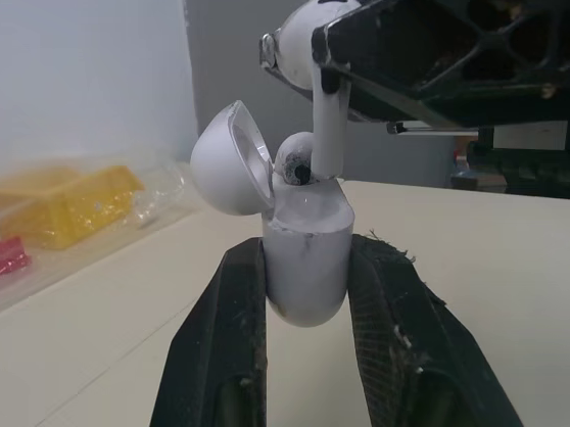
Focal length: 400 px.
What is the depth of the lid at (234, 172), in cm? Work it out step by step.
Actual span: about 2.1 cm
Opposite edges: (209, 123), (255, 214)
Span in the image = sqrt((255 - 209)^2 + (214 - 123)^2) = 102 px
Distance = focal length * actual span / span in the image = 400 * 2.1 / 102 = 8.2 cm
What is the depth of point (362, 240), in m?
0.087
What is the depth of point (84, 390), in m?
0.264
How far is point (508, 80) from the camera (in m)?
0.063
